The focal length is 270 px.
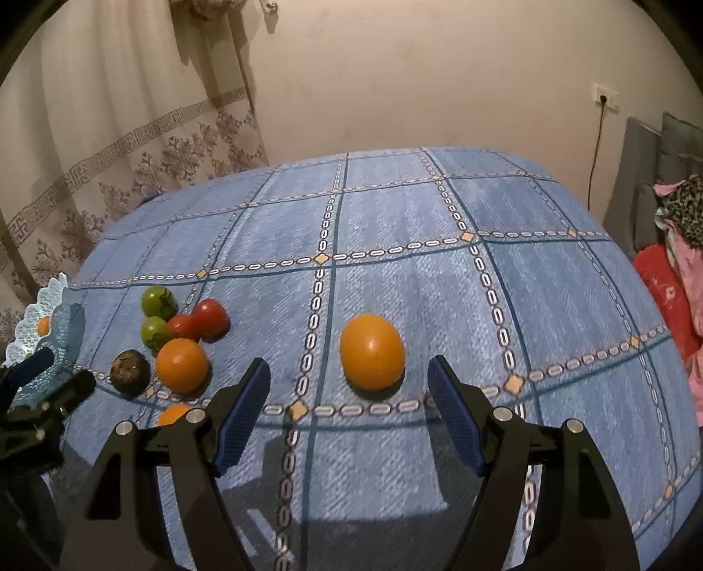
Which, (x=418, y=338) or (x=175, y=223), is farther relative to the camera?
(x=175, y=223)

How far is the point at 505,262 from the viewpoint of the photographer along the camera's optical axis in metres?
0.190

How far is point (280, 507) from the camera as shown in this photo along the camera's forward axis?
10.6 centimetres

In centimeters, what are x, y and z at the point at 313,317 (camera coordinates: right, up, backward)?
(-2.6, -1.9, -19.2)

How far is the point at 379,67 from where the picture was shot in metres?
0.721

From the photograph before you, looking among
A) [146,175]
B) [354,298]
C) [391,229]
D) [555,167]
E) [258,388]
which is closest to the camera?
[258,388]

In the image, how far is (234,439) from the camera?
7.0 centimetres

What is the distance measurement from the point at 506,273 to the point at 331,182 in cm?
25.5

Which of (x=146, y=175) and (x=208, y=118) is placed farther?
(x=208, y=118)

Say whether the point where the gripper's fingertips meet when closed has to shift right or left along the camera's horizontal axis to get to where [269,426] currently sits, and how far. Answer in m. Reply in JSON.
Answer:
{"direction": "left", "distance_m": 0.048}

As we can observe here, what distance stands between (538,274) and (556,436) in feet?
0.511

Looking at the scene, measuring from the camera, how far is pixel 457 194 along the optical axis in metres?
0.265

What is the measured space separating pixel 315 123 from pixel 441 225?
0.918 metres

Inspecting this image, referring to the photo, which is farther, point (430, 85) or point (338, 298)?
point (430, 85)

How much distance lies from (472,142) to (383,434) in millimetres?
1097

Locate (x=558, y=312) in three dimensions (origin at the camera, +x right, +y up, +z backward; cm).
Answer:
(14.9, -1.5, -15.1)

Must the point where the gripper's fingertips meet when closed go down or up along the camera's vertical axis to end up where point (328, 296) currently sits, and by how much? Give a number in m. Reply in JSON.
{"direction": "up", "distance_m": 0.032}

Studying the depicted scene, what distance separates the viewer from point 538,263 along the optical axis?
0.183 meters

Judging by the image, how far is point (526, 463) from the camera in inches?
1.91

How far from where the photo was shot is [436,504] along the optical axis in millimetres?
97

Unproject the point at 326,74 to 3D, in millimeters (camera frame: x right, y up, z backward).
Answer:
(-83, 795, -757)

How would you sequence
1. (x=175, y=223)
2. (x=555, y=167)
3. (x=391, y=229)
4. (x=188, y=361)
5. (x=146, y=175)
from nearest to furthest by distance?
(x=188, y=361)
(x=391, y=229)
(x=175, y=223)
(x=146, y=175)
(x=555, y=167)

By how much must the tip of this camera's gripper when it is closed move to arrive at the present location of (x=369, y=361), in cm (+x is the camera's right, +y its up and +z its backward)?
(0.9, 0.1, -0.4)

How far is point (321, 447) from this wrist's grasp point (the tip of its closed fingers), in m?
0.052

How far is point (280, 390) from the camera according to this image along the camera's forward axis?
6.15 inches

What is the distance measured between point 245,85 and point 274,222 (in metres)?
0.925

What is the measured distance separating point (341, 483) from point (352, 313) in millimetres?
112
